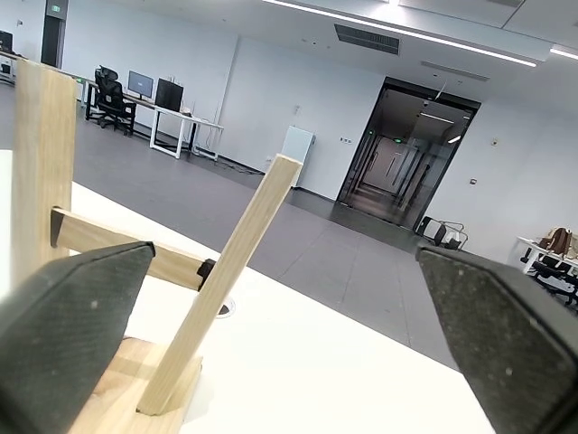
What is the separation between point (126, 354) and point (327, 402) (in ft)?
0.663

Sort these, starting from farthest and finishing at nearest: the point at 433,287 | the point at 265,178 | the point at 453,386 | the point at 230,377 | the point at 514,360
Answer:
1. the point at 453,386
2. the point at 230,377
3. the point at 265,178
4. the point at 433,287
5. the point at 514,360

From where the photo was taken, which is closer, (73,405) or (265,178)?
(73,405)

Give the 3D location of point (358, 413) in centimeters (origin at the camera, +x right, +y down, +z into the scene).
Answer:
(7.5, 19.2, 29.1)

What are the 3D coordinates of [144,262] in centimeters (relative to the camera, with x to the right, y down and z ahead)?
(-4.6, 1.0, 8.8)

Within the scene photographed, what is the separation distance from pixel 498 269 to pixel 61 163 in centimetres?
25.2

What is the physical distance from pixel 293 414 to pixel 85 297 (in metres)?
0.263

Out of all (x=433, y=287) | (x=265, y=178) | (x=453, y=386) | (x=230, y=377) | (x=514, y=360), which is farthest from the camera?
(x=453, y=386)

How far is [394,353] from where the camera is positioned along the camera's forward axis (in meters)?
0.409

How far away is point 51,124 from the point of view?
18.0 cm

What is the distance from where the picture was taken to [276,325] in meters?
0.382

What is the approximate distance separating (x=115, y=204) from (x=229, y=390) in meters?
0.473

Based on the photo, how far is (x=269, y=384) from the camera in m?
0.286

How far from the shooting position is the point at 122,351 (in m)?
0.238

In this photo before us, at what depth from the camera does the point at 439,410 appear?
0.333 metres

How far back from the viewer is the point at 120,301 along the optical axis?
76mm

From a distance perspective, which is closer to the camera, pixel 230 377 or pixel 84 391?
pixel 84 391

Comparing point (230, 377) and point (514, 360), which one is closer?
point (514, 360)

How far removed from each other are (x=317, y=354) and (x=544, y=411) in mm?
328

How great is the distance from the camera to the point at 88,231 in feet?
0.633

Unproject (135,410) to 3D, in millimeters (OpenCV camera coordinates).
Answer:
(-112, 130, 201)

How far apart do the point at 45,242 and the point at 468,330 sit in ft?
0.823

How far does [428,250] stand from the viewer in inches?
3.45
